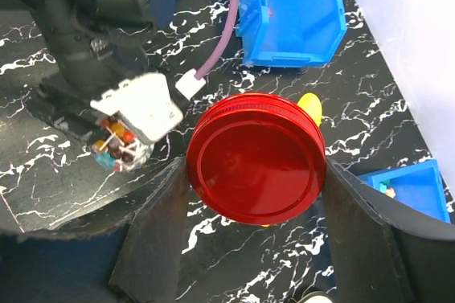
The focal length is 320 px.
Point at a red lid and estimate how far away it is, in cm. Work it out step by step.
Location: (256, 155)
Opposite edges: (186, 159), (324, 159)
Apparent size = 324 - 186 = 138 px
Real size ≈ 6.0 cm
Distance from the camera = focal length · real size / apparent size = 320 · 6.0 / 138 = 13.9 cm
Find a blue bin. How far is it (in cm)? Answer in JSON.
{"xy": [416, 183], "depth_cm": 57.4}
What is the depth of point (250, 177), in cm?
14.2
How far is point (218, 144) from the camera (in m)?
0.137
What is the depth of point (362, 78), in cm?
65.7
